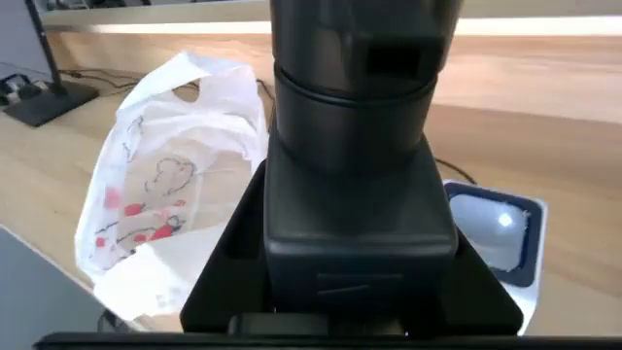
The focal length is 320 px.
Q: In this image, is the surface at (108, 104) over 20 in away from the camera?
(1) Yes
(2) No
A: (1)
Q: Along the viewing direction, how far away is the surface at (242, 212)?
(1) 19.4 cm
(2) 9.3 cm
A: (2)
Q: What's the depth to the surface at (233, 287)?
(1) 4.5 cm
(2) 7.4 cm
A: (2)
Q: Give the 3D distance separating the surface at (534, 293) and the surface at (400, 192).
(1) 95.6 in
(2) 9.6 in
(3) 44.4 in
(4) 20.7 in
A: (2)
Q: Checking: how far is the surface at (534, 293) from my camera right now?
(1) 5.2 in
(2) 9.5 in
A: (2)
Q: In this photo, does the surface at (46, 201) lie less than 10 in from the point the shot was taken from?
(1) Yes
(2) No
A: (2)
